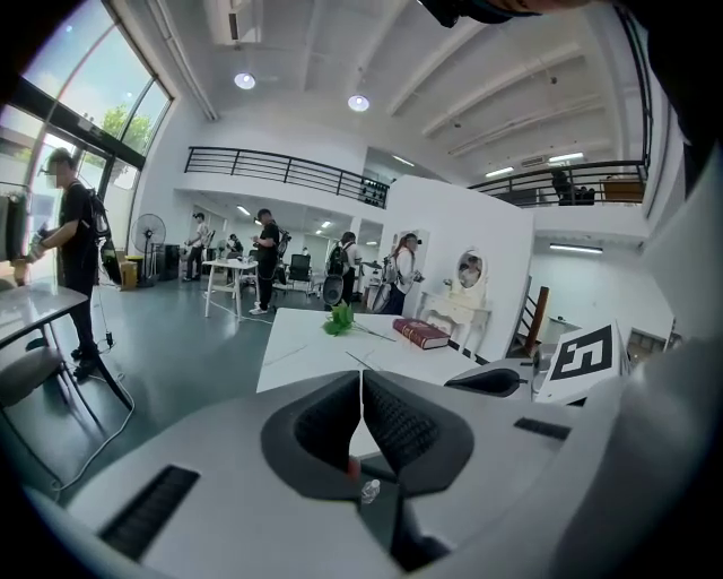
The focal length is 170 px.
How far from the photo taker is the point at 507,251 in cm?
185.8

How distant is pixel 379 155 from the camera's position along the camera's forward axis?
191.07 inches

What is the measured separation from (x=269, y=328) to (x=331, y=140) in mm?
5194

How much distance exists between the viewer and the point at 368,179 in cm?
471.6

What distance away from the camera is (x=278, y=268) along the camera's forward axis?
256.5cm

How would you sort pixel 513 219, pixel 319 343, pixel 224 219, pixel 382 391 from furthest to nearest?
pixel 224 219 > pixel 513 219 > pixel 319 343 > pixel 382 391

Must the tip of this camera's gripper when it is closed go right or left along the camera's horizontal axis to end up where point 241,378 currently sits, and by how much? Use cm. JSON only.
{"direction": "left", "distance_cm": 97.5}

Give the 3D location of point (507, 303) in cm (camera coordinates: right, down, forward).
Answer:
(193.9, 25.7, 182.5)

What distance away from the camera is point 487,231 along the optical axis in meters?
2.122

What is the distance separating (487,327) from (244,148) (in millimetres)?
6549

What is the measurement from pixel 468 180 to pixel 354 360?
25.939 ft

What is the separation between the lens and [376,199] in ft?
16.511

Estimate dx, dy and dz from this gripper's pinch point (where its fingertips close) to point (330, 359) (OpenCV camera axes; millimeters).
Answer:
(-93, 164, 359)

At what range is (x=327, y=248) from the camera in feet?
19.471

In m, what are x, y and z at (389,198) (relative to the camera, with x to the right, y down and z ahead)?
(0.871, -2.532, 4.713)

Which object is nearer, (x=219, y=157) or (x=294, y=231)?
(x=219, y=157)

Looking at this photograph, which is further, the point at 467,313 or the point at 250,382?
the point at 467,313

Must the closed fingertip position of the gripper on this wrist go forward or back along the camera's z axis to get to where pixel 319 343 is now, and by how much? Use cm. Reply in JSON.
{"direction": "forward", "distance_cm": 43.7}

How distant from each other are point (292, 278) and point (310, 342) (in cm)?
393.7

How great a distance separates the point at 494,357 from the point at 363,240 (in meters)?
5.017

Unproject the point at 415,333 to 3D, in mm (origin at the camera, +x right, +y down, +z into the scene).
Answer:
(229, 203, 674)

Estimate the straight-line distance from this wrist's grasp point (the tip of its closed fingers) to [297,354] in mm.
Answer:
423

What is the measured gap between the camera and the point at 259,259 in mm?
2402

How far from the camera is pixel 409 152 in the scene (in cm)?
476.0

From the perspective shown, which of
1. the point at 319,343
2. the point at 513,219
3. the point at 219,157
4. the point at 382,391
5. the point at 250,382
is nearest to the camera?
the point at 382,391

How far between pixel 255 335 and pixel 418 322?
1.912 meters
